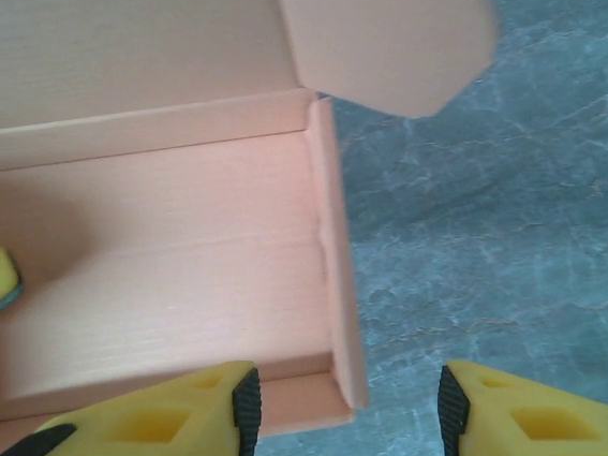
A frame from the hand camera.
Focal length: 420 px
The box at x=173, y=218 sits 4 inches from the gripper's fingertips.
